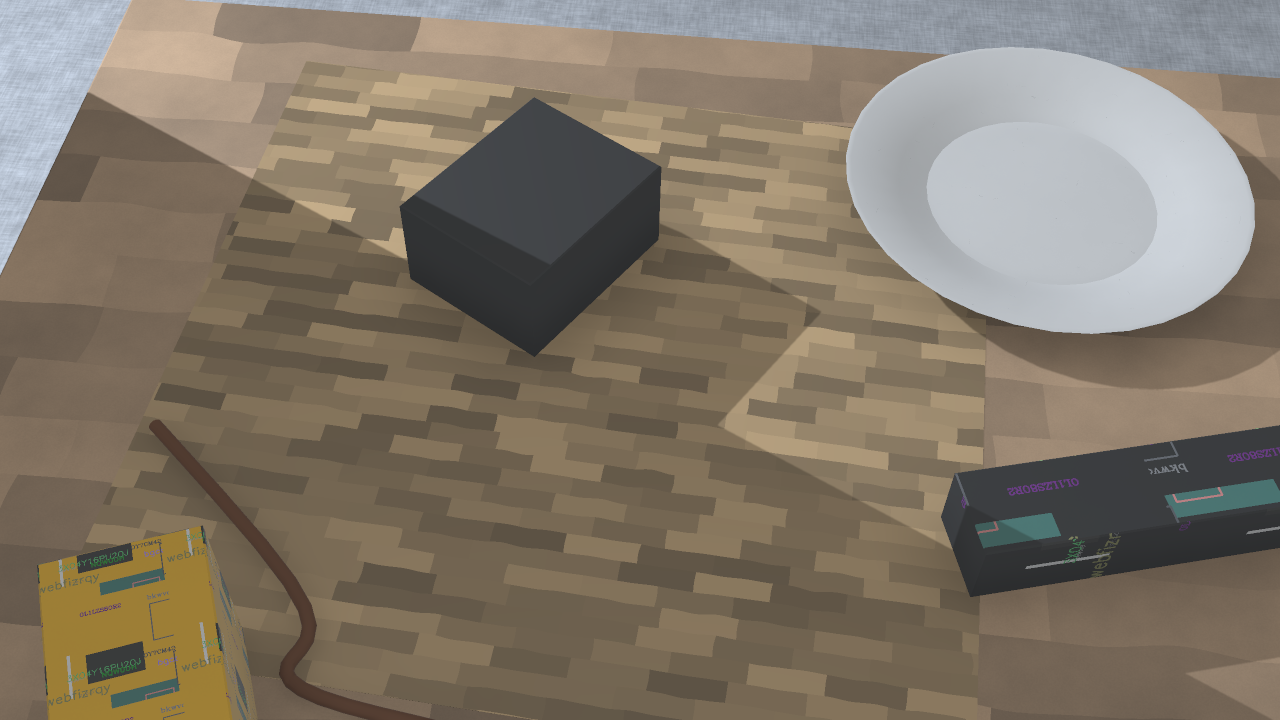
Q: What distance separates the box at x=532, y=224 from the plate at x=1050, y=190?
A. 8.0 inches
B. 12.4 inches
A: B
Q: How far is the spot at x=407, y=270 away from the spot at x=1139, y=92?
A. 29.2 inches
B. 17.9 inches
C. 11.0 inches
D. 47.7 inches
A: B
Q: From where this photo was taken, how far away is the plate at x=1050, y=190?
A. 4.9 inches
B. 18.1 inches
C. 34.8 inches
D. 9.4 inches
A: C
Q: How far away does the spot at x=1163, y=244 sit from the point where this was shot?
A. 33.7 inches
B. 18.2 inches
C. 9.8 inches
A: A
Q: Which is nearer in depth, the spot at x=871, y=101 or the box at x=532, y=224?
A. the spot at x=871, y=101
B. the box at x=532, y=224
A: B
Q: What distance separates the spot at x=407, y=270 from the camera?
A. 33.2 inches
B. 59.5 inches
C. 18.5 inches
D. 10.3 inches
A: A
Q: Depth of the spot at x=772, y=660 from the viewer?
A. 8.1 inches
B. 14.9 inches
C. 27.4 inches
A: C
